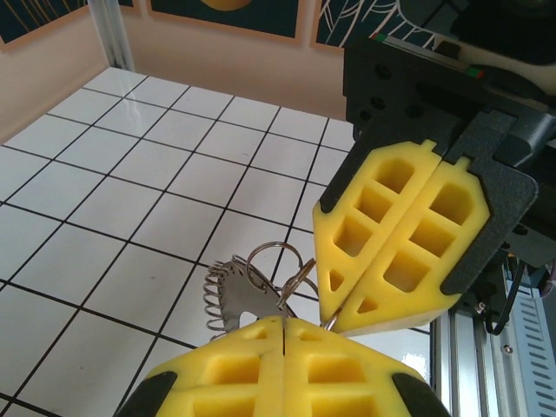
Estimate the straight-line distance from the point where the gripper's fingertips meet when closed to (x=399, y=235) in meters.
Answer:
0.046

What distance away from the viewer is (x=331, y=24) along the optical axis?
62.8cm

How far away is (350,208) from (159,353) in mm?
338

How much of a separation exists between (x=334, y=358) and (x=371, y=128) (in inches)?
2.90

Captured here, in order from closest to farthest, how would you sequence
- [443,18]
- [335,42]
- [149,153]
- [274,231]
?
[443,18] → [274,231] → [149,153] → [335,42]

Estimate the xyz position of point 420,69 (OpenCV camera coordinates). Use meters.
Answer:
(0.048, -0.047, 0.113)

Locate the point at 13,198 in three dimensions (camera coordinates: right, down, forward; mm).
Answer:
(-381, -17, 494)

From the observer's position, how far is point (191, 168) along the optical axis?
0.561 meters

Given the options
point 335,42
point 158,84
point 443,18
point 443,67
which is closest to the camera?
point 443,18

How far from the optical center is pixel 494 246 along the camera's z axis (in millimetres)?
94

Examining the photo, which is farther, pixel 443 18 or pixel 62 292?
pixel 62 292

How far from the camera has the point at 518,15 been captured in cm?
8.1

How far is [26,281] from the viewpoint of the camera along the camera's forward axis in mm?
413

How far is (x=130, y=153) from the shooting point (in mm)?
575

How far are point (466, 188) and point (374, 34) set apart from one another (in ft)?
2.021

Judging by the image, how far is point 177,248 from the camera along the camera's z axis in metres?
0.459

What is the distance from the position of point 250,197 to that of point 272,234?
0.076m

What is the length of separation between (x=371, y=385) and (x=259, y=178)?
1.658 feet

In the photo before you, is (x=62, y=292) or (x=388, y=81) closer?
(x=388, y=81)

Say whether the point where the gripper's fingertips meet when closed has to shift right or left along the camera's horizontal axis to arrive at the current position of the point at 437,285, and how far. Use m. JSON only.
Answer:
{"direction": "right", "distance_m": 0.045}

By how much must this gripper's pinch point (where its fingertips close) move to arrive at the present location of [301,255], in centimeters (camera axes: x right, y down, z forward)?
(3.3, 2.7, 37.2)

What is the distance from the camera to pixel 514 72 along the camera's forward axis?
11.2cm

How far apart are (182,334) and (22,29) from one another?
593 mm

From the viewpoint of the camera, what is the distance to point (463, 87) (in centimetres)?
10.7

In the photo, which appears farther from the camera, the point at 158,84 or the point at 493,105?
the point at 158,84

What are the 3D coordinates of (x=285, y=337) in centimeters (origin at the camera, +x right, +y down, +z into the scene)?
(0.2, 2.9, 7.8)

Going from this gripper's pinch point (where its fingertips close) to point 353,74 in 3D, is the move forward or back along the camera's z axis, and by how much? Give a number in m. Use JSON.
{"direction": "forward", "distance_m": 0.037}
